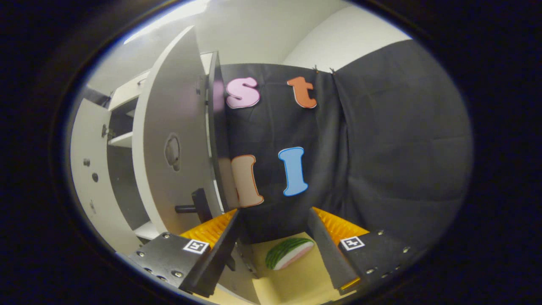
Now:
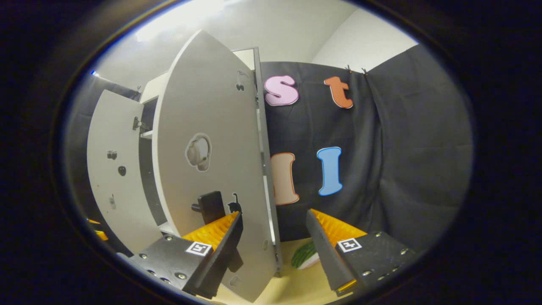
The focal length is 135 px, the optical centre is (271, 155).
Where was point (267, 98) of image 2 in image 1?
[228, 100]
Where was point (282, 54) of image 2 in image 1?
[253, 55]
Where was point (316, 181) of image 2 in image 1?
[280, 181]
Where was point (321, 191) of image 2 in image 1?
[286, 192]
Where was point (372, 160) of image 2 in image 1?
[338, 158]
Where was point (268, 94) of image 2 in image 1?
[229, 96]
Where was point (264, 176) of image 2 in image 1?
[214, 180]
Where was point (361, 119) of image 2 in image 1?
[325, 118]
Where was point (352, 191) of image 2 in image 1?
[318, 190]
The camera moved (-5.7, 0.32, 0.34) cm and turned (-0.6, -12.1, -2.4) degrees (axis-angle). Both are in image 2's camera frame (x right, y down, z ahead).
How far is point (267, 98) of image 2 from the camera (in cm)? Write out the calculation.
In image 1: (228, 100)
Lens distortion: too large to triangulate
Estimated depth ≈ 70.7 cm
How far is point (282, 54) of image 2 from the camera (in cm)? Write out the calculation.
In image 1: (253, 55)
Lens distortion: too large to triangulate
Estimated depth ≈ 161.0 cm
